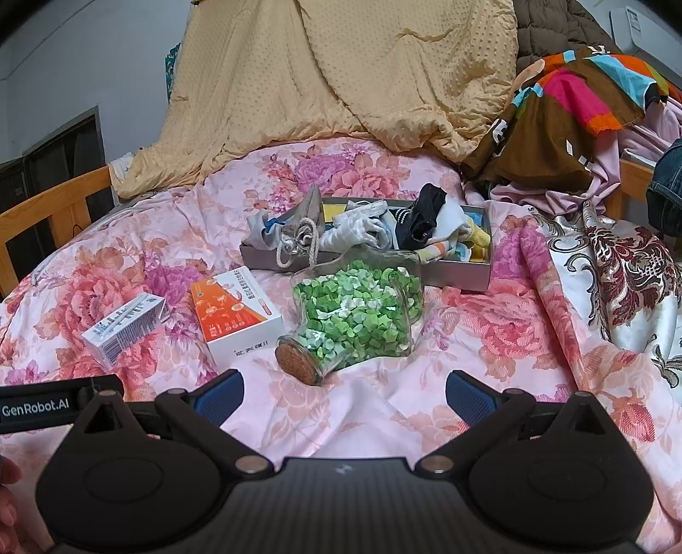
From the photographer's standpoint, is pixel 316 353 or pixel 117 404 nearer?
pixel 117 404

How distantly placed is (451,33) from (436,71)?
0.149 meters

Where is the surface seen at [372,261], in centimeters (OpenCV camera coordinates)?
(3.1, -3.9, 35.5)

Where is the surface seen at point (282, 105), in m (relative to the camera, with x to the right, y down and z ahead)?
(-0.178, -0.537, 0.767)

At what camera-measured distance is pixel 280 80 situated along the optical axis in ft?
2.589

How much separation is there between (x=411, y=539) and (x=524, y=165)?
58.8 centimetres

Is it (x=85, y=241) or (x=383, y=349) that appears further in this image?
(x=85, y=241)

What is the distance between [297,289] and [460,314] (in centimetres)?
17.5

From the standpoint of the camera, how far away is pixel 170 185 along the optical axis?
71.5cm

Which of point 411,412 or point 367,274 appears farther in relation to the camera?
point 367,274

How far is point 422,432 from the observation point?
21.5 cm

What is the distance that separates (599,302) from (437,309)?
0.640 ft

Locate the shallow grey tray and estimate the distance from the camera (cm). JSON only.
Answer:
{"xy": [452, 275], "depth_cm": 36.0}

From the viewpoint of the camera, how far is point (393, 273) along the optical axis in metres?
0.334

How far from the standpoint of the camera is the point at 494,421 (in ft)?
0.229

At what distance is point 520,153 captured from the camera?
470 mm

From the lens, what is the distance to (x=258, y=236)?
1.353 feet

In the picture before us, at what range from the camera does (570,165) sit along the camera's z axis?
0.383 metres
